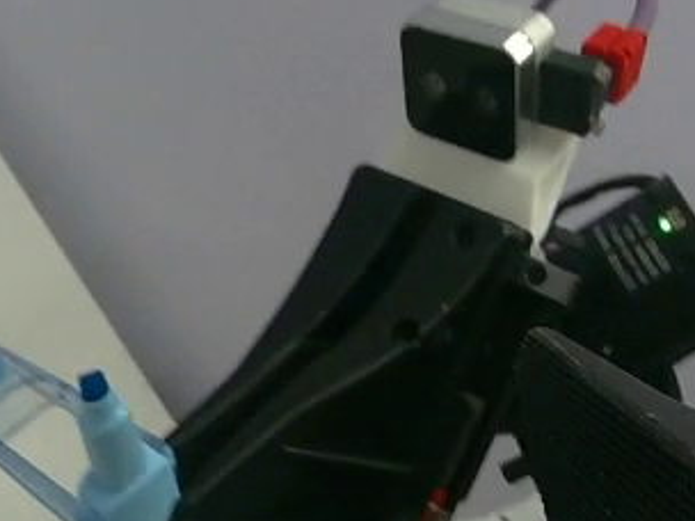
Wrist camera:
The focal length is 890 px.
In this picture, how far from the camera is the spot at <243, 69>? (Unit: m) I'd say 0.785 meters.
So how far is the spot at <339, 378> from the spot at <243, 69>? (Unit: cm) Around 59.8 centimeters, point to point.
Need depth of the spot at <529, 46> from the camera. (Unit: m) The spot at <529, 46> sits about 0.252 meters away.
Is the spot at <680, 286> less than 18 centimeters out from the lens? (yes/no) no
